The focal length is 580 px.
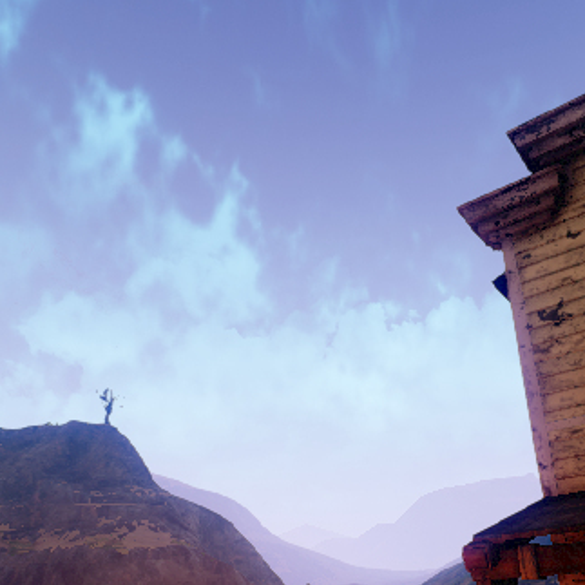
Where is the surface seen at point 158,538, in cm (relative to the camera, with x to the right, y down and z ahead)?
(-906, 1697, 3896)

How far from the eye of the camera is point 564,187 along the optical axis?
7.23 meters

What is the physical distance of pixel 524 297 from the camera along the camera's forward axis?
23.0 ft

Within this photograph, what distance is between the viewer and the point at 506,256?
7.40 metres

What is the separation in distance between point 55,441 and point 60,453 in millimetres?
1567

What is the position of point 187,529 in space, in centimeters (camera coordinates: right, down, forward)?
(-820, 1890, 4488)

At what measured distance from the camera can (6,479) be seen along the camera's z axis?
50415mm

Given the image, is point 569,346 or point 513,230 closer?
point 569,346

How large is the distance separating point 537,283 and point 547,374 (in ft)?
3.93

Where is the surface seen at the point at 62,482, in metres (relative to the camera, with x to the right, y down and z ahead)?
(-19.37, 16.55, 50.53)

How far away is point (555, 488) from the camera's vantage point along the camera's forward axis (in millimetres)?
5847

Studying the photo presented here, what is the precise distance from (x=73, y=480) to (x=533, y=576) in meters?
53.7

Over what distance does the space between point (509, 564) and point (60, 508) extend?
4626 cm

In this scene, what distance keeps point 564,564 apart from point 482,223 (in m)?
4.82

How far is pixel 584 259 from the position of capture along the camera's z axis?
6698 mm

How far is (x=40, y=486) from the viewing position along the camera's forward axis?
49828mm

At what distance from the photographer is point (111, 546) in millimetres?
36458

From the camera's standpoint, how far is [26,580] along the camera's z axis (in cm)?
3323

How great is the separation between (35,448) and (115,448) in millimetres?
6758
